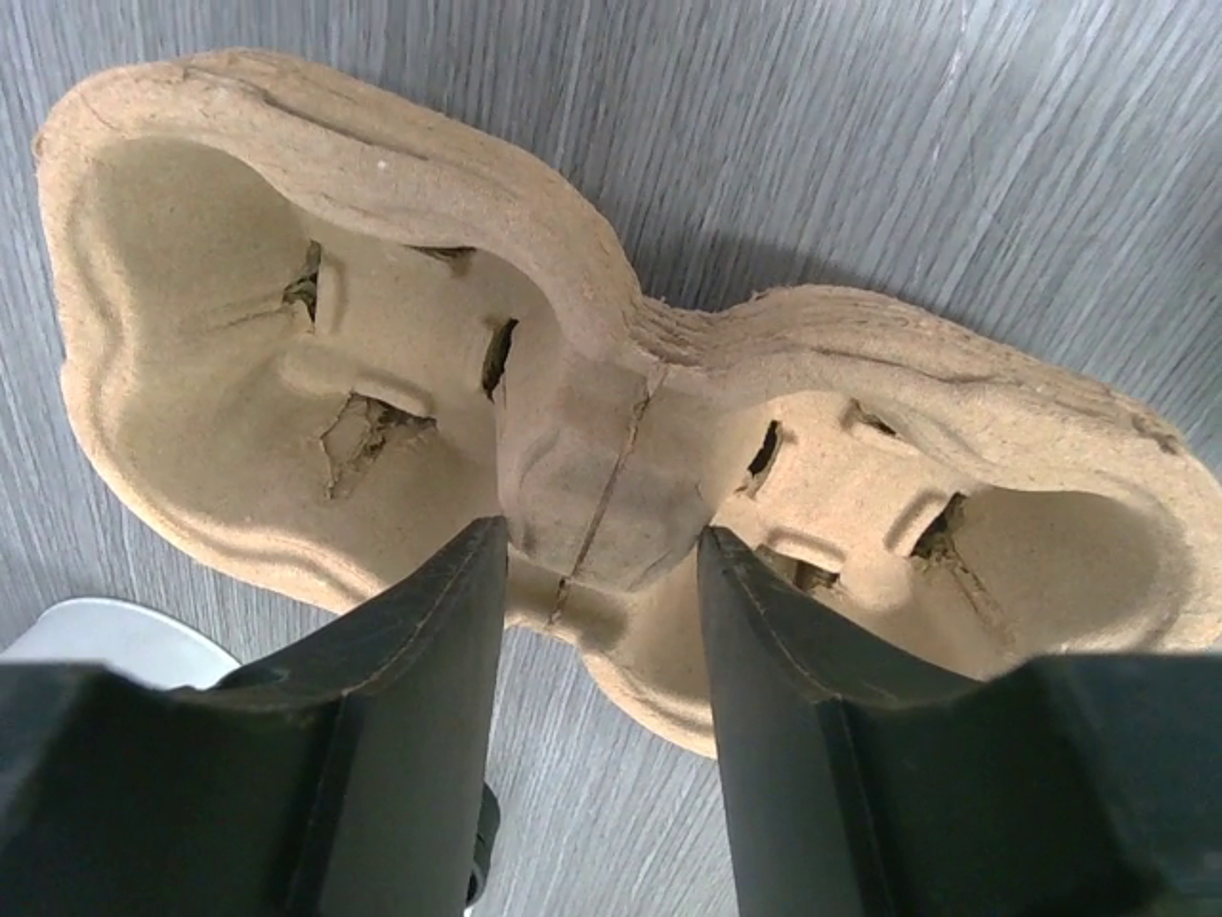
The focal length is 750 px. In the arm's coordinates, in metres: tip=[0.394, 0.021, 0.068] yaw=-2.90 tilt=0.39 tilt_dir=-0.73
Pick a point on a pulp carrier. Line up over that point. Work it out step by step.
Pulp carrier: pixel (230, 325)
Where the gripper would land: (600, 547)
Offset right in the picture: about -0.076 m
Offset up in the picture: about 0.039 m
Picture right, in the arm's axes = (cos(yaw), sin(yaw)) = (cos(-2.90), sin(-2.90)) = (-0.971, -0.239)
Picture up, in the arm's axes = (-sin(yaw), cos(yaw)) = (0.239, -0.971)
Move = offset right * picture right + offset up * picture up = -0.076 * (-0.971, -0.239) + 0.039 * (0.239, -0.971) = (0.083, -0.020) m
New position = tip + move = (0.394, 0.021) + (0.083, -0.020) = (0.477, 0.001) m
Length of the move = sqrt(0.083^2 + (-0.020)^2) = 0.085 m
Already lined up (within 0.02 m)? 0.085 >= 0.02, so no
